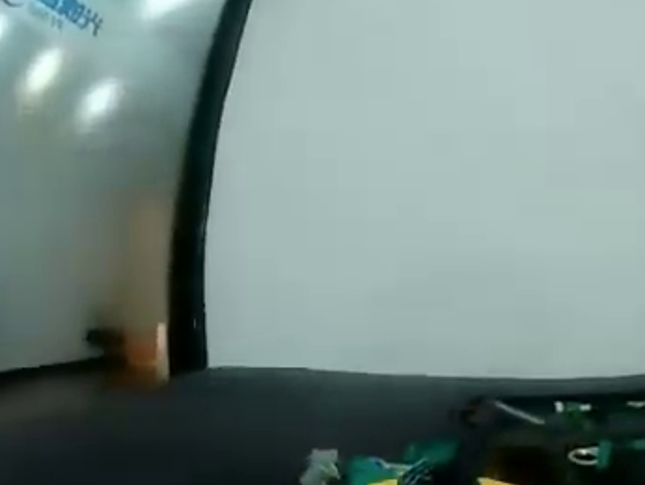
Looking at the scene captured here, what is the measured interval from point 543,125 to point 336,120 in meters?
0.36

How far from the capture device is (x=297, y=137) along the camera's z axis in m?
0.72

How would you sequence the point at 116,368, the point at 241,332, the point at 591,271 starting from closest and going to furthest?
the point at 591,271 → the point at 116,368 → the point at 241,332

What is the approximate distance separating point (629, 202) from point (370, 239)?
1.433 ft

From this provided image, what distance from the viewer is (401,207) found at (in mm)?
631

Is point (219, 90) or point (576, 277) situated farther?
point (219, 90)

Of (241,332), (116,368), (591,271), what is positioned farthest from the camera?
(241,332)

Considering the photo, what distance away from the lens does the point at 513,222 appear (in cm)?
56.3

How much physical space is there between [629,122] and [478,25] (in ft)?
1.09

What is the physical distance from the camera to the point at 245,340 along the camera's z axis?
70.4 cm

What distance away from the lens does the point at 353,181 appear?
668mm

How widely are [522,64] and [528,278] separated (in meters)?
0.39

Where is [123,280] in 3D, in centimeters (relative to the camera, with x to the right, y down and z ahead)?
(-34.3, 4.8, 61.2)

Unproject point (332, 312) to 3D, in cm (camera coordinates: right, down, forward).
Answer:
(1.6, 11.5, 64.9)

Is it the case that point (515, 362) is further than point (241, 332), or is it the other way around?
point (241, 332)

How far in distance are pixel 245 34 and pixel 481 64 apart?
53.3 cm

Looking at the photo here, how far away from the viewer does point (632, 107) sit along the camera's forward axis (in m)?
0.51

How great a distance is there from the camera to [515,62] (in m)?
0.60

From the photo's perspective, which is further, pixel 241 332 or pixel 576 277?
pixel 241 332

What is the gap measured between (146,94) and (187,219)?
25.7 centimetres

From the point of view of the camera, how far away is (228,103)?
0.80m

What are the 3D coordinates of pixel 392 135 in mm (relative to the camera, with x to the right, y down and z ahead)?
(111, -185, 655)

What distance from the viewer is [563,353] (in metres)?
0.50
